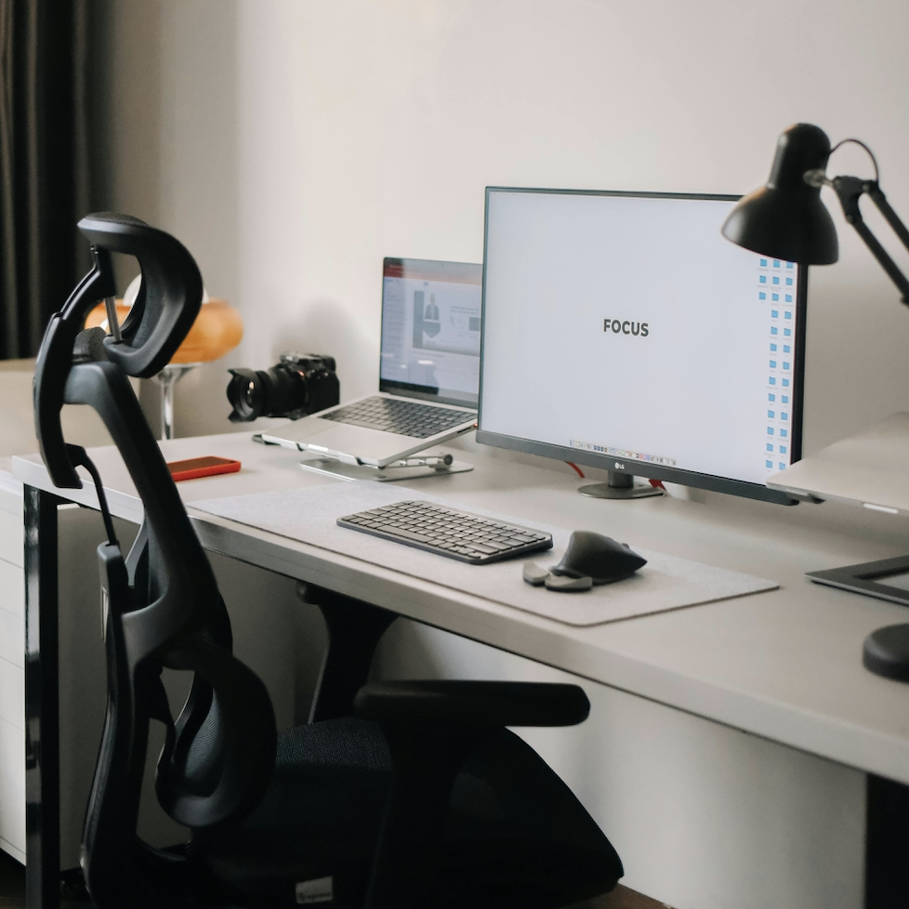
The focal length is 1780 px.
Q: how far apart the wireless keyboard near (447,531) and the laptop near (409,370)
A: approx 0.7 meters
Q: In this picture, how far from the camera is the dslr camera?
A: 2.8 meters from the camera.
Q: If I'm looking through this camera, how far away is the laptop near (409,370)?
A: The depth is 2.8 meters.
